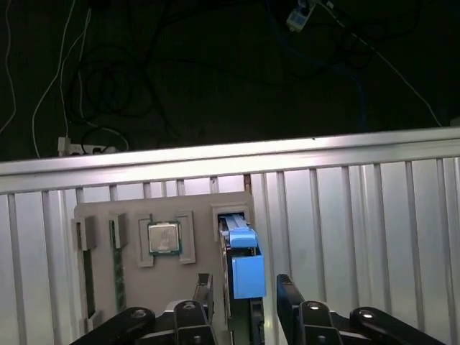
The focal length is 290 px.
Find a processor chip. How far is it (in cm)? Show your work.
Location: (163, 233)
Opposite edges: (163, 222), (165, 254)
Size in the image = √((165 − 163)² + (254 − 222)²) = 32 px
Real size ≈ 3.6 cm
Depth = focal length × real size ÷ size in the image = 290 × 3.6 ÷ 32 = 32.6 cm
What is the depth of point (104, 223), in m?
0.324
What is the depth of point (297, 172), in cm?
34.2
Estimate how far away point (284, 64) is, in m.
1.183
